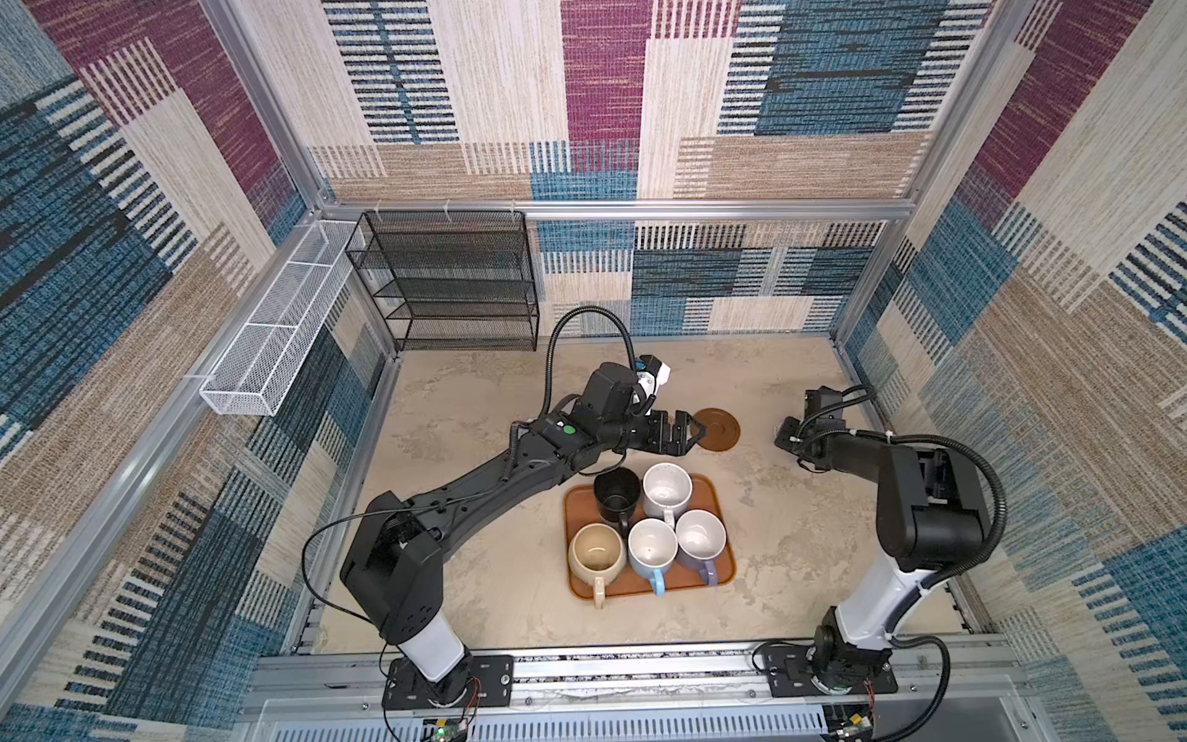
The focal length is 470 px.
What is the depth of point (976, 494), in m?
0.512
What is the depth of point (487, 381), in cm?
114.8
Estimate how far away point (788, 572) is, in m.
0.855
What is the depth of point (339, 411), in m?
1.026
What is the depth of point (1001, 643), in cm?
79.0
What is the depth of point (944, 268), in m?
0.887
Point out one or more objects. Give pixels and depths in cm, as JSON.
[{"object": "white speckled mug", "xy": [667, 486], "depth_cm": 92.8}, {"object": "beige ceramic mug", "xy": [598, 551], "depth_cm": 86.6}, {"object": "black mug", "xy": [617, 489], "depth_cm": 89.6}, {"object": "white mug blue handle", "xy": [653, 542], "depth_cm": 83.3}, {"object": "black wire shelf rack", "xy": [441, 281], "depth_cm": 111.5}, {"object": "white mug purple handle", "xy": [701, 535], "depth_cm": 86.6}]
